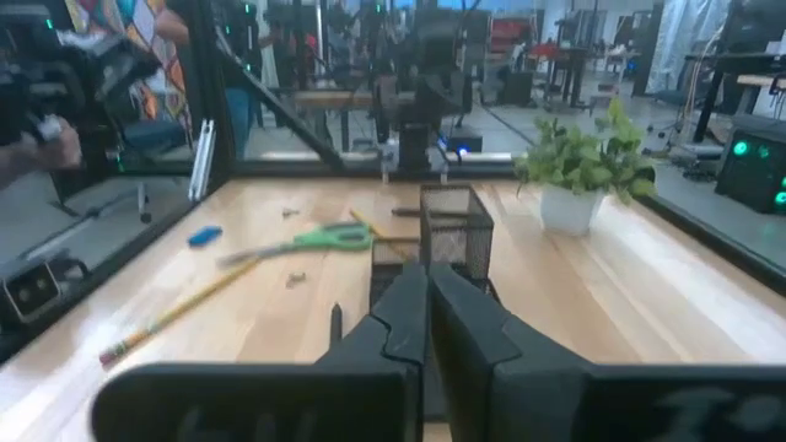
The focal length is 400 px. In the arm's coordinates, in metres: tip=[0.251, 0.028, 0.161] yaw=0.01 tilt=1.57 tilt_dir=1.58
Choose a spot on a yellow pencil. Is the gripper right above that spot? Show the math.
Yellow pencil: at (118, 350)
Where the gripper would land: below the image
Gap right in the image ≈ -0.238 m
Gap up in the image ≈ 0.170 m
Image right, in the arm's axes = (cos(yaw), sin(yaw)) = (cos(0.01), sin(0.01)) = (1.000, 0.010)
Image up, in the arm's axes = (-sin(yaw), cos(yaw)) = (-0.010, 1.000)
Move = gap right · image right + gap up · image up = -0.238 · (1.000, 0.010) + 0.170 · (-0.010, 1.000) = (-0.240, 0.168) m
Target = tip + move = (0.251, 0.028) + (-0.240, 0.168) = (0.011, 0.196) m
Distance to move = √((-0.240)² + 0.168²) = 0.293 m
Lined up (within 0.02 m)? 0.293 ≥ 0.02, so no
